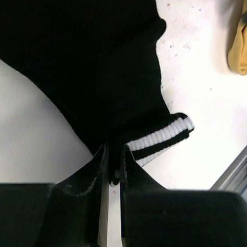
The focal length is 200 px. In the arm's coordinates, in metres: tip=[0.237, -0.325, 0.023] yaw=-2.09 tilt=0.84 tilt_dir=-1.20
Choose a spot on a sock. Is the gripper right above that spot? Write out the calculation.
Sock: pixel (89, 62)
Going straight down, the gripper lands at: (107, 143)
Error right in the picture ≈ -0.016 m
Error up in the picture ≈ 0.061 m
Picture right, in the arm's axes = (cos(yaw), sin(yaw)) = (cos(-2.09), sin(-2.09)) = (-0.496, -0.868)
Picture up, in the arm's axes = (-sin(yaw), cos(yaw)) = (0.868, -0.496)
Move = error right × picture right + error up × picture up = -0.016 × (-0.496, -0.868) + 0.061 × (0.868, -0.496) = (0.061, -0.016) m
New position = tip + move = (0.237, -0.325) + (0.061, -0.016) = (0.298, -0.341) m
Length of the move = √(0.061² + (-0.016)²) = 0.063 m
Lined up (within 0.02 m)? 0.063 ≥ 0.02, so no
